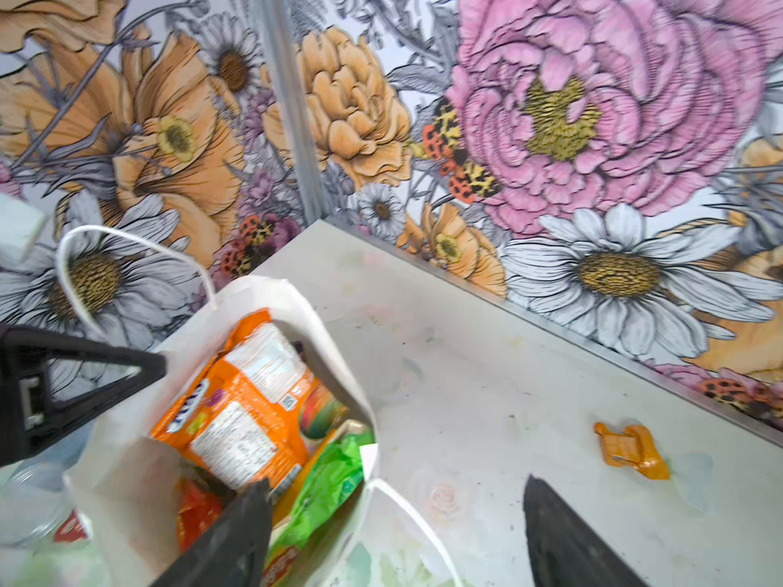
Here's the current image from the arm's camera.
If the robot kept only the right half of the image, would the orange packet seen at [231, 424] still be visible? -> no
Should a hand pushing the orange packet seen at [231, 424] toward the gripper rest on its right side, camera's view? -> no
